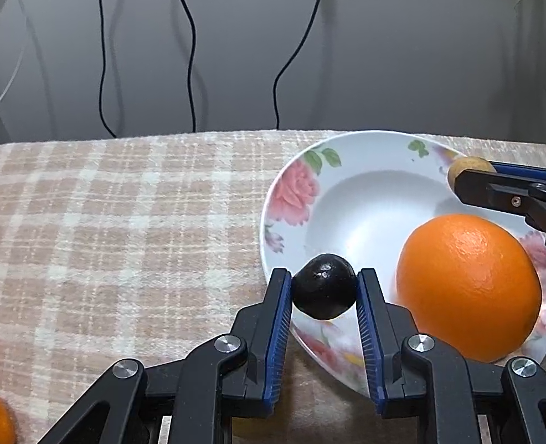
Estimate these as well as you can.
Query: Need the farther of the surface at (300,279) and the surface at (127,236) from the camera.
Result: surface at (127,236)
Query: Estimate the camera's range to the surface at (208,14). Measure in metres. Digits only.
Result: 0.333
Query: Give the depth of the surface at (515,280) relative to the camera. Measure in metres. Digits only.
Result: 0.112
